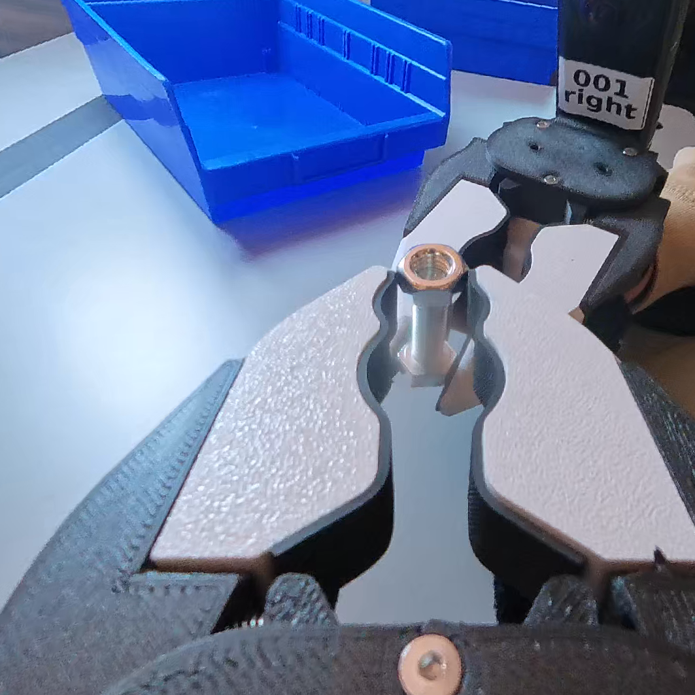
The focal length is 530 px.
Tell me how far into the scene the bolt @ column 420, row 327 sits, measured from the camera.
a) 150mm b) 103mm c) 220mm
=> a
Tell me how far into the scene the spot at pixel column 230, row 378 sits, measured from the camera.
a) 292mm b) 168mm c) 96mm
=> c
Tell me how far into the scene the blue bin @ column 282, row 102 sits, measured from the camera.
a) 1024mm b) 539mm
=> b
